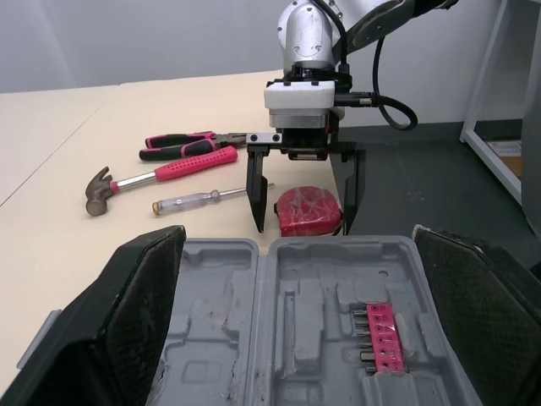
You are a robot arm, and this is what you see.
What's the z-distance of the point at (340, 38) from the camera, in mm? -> 281 mm.
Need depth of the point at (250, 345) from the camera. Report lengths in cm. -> 20.7 cm.
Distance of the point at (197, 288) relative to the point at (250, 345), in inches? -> 2.8 in.
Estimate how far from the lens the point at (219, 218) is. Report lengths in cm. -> 33.5 cm.
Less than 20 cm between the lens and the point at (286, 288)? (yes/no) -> No.
